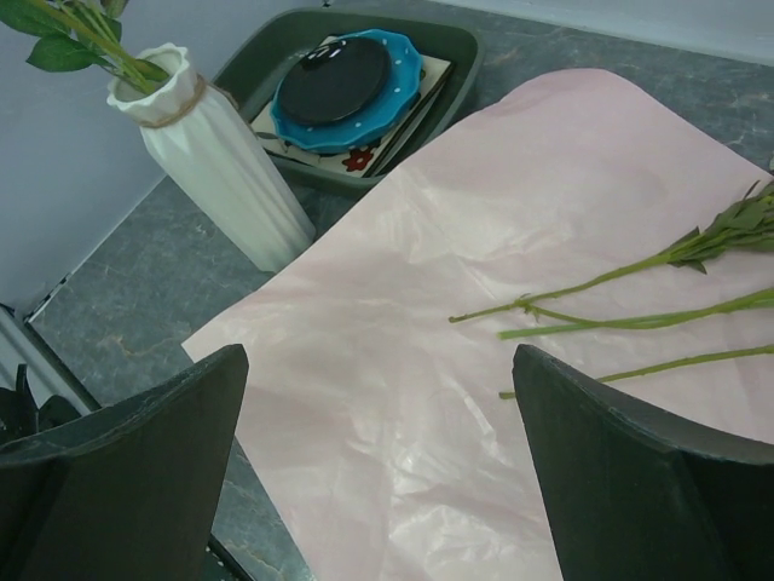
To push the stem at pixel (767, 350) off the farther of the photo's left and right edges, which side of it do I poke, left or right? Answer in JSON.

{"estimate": "right"}

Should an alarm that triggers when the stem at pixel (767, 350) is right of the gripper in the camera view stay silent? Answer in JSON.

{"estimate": "no"}

